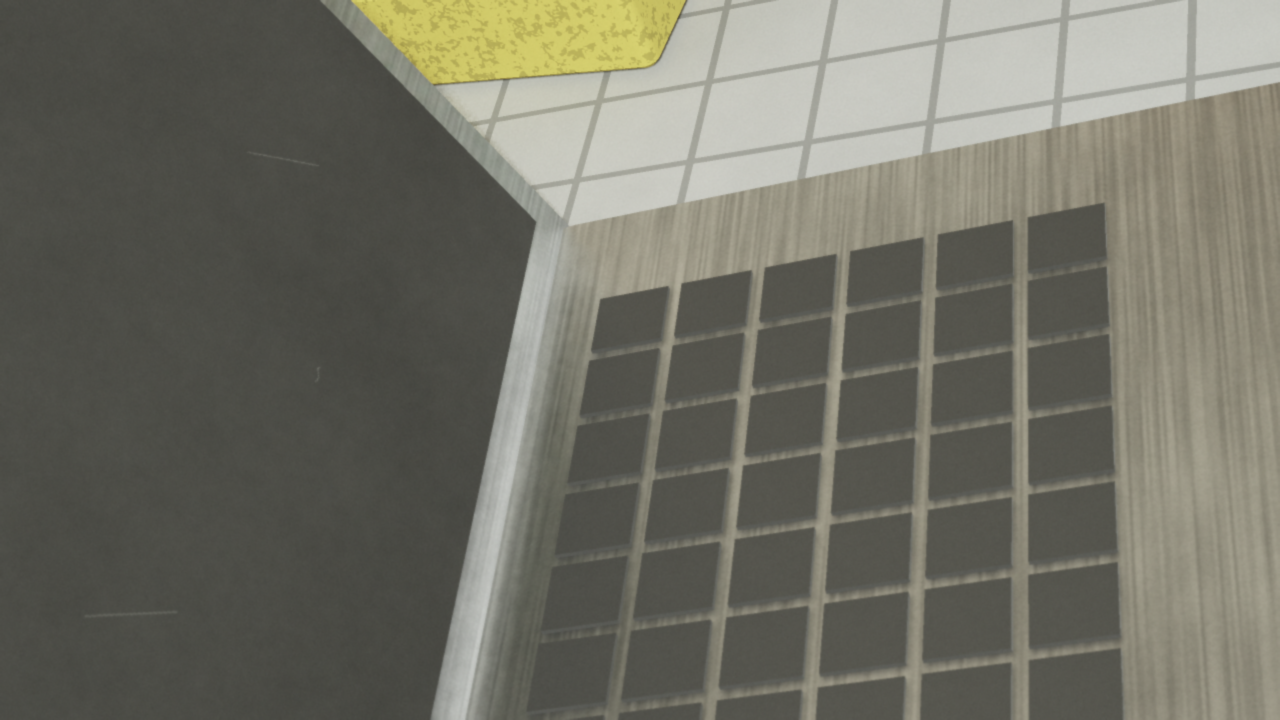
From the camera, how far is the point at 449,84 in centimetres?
62.2

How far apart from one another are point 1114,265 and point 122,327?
194 millimetres

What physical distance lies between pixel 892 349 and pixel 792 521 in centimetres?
4.5

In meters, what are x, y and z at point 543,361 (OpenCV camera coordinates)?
(-0.021, 0.000, 0.510)

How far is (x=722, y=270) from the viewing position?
51.0cm

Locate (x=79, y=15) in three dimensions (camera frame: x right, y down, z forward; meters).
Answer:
(-0.102, -0.062, 0.428)

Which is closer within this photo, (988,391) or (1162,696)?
(1162,696)

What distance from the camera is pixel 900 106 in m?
0.55

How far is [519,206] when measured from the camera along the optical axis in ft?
1.73

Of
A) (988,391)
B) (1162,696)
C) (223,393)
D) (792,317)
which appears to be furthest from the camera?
(792,317)

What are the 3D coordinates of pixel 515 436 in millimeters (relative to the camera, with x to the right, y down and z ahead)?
(-26, 16, 493)

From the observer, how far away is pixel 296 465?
431 millimetres

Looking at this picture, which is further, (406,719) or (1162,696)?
(406,719)

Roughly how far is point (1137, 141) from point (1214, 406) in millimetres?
80

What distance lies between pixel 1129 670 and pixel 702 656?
79 millimetres

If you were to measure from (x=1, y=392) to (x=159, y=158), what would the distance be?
0.228ft

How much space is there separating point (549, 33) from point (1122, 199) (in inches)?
6.81

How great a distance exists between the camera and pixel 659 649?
43.8 cm

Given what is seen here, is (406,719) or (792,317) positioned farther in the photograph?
(792,317)

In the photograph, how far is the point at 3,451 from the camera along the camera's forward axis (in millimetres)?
374

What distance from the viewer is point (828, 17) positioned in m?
0.58

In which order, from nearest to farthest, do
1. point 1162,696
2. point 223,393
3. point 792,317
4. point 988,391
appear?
point 1162,696, point 223,393, point 988,391, point 792,317

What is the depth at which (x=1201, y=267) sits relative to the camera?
0.46 metres
